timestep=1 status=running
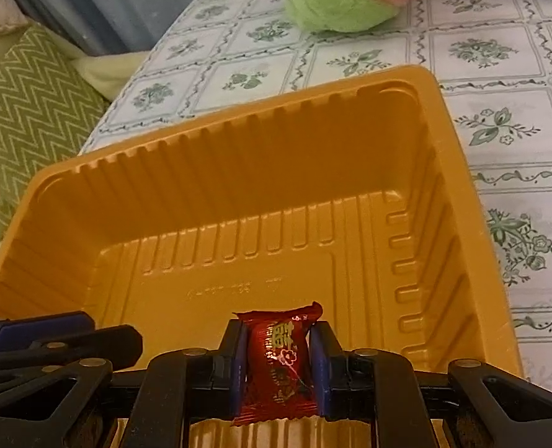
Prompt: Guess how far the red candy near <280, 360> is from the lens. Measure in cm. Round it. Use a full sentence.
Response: From the lens, the red candy near <280, 360> is about 12 cm away.

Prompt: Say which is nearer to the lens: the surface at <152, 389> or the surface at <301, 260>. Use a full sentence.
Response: Of the surface at <301, 260> and the surface at <152, 389>, the one nearer the lens is the surface at <152, 389>.

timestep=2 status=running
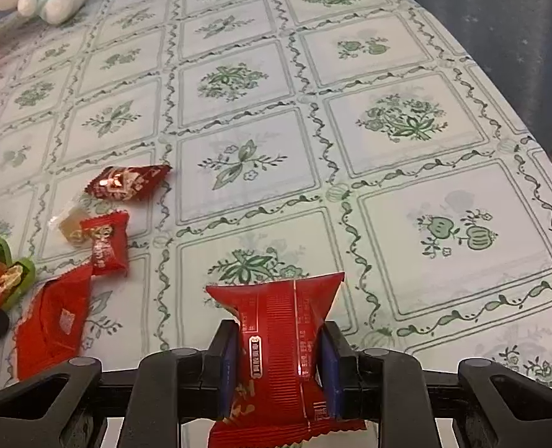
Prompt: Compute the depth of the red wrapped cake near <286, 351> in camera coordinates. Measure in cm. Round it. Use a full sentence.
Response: Seen from the camera, the red wrapped cake near <286, 351> lies at a depth of 13 cm.

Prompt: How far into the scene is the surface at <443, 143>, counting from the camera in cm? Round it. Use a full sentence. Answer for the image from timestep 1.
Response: As far as I can tell, the surface at <443, 143> is 19 cm from the camera.

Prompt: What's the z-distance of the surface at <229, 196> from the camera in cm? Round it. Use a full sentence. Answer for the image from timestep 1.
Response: Relative to the camera, the surface at <229, 196> sits at a depth of 28 cm.

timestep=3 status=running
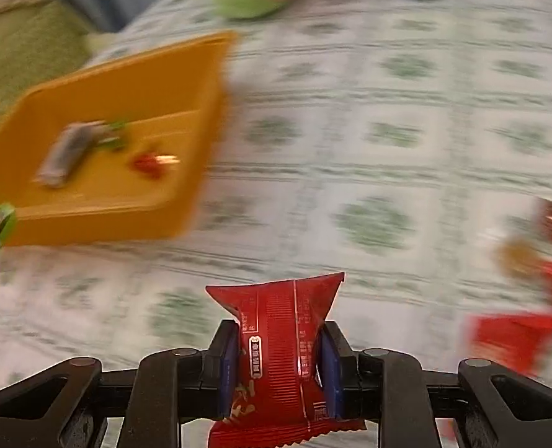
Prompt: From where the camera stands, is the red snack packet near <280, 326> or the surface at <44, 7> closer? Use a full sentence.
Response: Of the two, the red snack packet near <280, 326> and the surface at <44, 7>, the one nearest the camera is the red snack packet near <280, 326>.

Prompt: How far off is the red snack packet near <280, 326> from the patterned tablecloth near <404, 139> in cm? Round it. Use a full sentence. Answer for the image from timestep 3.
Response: The Euclidean distance from the patterned tablecloth near <404, 139> to the red snack packet near <280, 326> measures 24 cm.

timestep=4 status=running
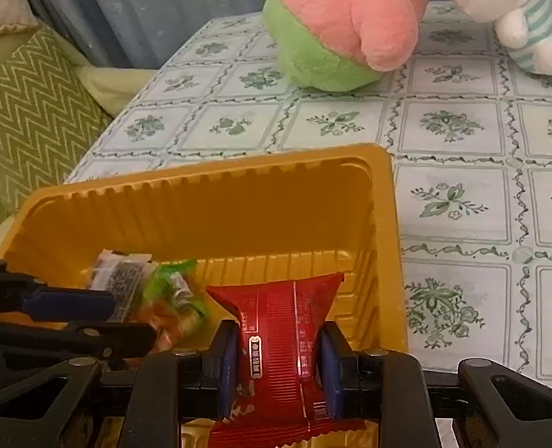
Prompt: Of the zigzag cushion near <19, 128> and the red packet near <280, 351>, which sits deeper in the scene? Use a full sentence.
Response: Out of the zigzag cushion near <19, 128> and the red packet near <280, 351>, the one further from the camera is the zigzag cushion.

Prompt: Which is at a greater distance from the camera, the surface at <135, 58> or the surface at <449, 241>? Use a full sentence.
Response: Between the surface at <135, 58> and the surface at <449, 241>, the one lying at greater depth is the surface at <135, 58>.

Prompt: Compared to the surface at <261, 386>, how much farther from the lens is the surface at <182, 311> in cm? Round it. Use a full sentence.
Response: With the surface at <261, 386> set to zero depth, the surface at <182, 311> sits at 16 cm.

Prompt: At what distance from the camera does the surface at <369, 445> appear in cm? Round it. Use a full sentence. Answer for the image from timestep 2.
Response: The picture puts the surface at <369, 445> at a depth of 15 cm.

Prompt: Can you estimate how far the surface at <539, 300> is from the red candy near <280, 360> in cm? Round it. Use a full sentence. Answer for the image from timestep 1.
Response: The Euclidean distance from the red candy near <280, 360> to the surface at <539, 300> measures 14 cm.

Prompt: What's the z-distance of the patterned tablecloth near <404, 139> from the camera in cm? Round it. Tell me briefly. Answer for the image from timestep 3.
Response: The depth of the patterned tablecloth near <404, 139> is 33 cm.

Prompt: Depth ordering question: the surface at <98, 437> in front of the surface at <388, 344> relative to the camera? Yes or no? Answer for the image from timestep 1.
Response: Yes.

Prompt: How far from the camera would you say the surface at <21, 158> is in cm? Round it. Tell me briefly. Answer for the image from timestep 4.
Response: The depth of the surface at <21, 158> is 97 cm.

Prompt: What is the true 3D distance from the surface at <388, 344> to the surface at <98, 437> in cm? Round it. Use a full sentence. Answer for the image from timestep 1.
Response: The 3D distance between the surface at <388, 344> and the surface at <98, 437> comes to 16 cm.

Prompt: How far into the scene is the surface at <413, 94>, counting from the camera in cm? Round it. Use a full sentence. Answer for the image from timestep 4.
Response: From the lens, the surface at <413, 94> is about 40 cm away.

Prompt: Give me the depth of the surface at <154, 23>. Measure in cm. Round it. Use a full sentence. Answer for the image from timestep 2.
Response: In camera coordinates, the surface at <154, 23> has a depth of 43 cm.

